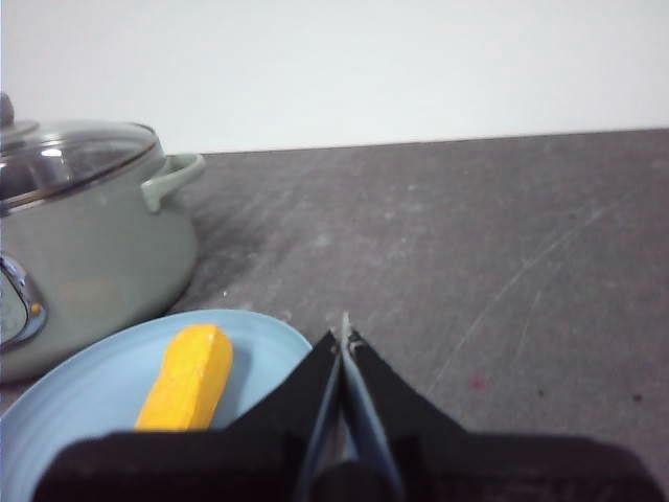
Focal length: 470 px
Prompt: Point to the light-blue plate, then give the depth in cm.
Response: (x=95, y=382), 32.7 cm

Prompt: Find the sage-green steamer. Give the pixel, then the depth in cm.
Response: (x=85, y=241), 32.0 cm

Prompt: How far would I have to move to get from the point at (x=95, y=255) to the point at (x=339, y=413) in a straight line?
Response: Around 27.3 cm, point to point.

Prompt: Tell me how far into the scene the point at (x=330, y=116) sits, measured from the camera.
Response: The depth is 77.2 cm.

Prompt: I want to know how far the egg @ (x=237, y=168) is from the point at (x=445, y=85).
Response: I don't see the egg anywhere in the frame.

